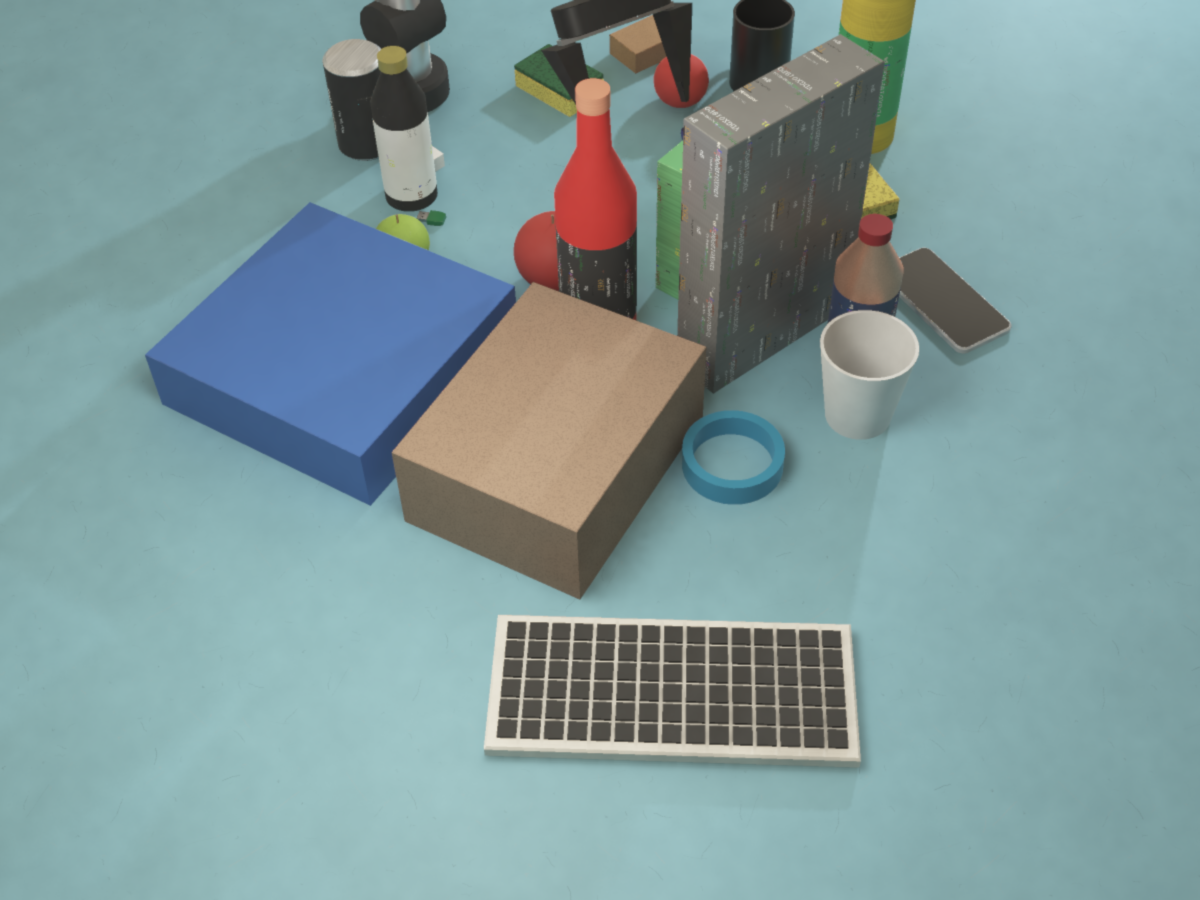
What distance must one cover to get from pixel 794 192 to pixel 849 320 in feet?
0.450

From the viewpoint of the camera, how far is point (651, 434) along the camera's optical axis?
1.341 meters

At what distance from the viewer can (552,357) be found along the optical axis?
1.386 metres

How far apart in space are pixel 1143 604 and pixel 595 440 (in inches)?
19.47

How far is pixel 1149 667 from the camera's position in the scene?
1.278 metres

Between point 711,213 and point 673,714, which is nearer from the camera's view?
point 673,714

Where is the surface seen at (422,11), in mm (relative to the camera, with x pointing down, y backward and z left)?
(-490, -1705, 198)

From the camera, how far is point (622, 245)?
1.410 m

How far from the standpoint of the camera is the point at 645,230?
5.390ft

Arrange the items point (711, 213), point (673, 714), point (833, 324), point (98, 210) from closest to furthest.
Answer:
point (673, 714) → point (711, 213) → point (833, 324) → point (98, 210)

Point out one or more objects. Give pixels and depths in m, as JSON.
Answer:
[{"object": "box", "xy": [328, 347], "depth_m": 1.437}, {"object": "plug", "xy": [432, 217], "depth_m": 1.651}]

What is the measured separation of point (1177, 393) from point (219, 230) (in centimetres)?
100.5

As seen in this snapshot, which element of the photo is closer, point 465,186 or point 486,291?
point 486,291

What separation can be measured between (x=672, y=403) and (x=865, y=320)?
20.9 centimetres

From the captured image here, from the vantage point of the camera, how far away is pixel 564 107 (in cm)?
176.5

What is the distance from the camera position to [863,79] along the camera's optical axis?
132.8cm

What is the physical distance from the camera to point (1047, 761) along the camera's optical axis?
1.223m

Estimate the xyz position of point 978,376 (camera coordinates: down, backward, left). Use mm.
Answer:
(-72, -1496, -371)
